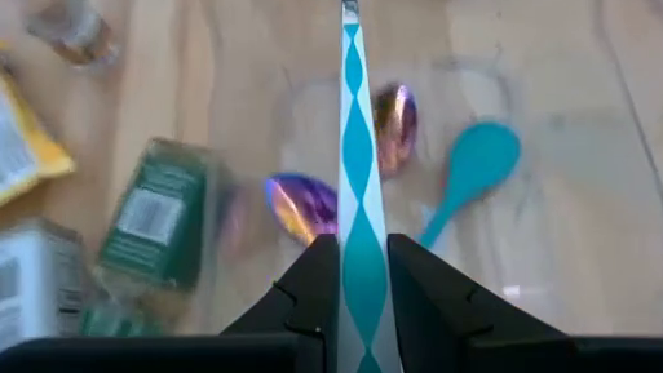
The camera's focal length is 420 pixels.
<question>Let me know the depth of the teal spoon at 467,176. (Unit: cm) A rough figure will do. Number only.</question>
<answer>23</answer>
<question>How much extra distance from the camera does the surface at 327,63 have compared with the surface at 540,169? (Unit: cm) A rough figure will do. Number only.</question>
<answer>4</answer>
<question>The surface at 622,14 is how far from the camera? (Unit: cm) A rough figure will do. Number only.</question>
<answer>27</answer>
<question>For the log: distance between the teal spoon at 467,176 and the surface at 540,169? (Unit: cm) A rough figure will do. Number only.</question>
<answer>5</answer>
